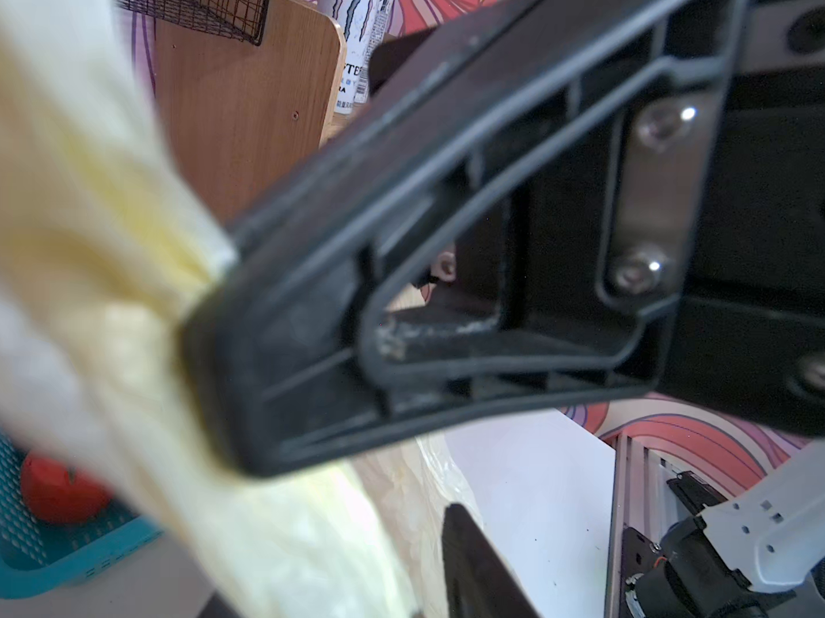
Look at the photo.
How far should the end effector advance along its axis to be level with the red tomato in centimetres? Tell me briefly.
15.8 centimetres from the fingertips.
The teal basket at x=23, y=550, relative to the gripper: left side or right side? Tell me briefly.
Left, as far as I can tell.
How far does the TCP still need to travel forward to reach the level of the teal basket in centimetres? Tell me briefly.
I'd say 11.4 centimetres.
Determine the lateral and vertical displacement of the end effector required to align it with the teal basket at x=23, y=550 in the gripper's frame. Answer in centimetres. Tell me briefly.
You'd move 24.1 centimetres to the left and 17.8 centimetres down.
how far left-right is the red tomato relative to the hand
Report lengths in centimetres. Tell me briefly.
It comes to 24.2 centimetres to the left.
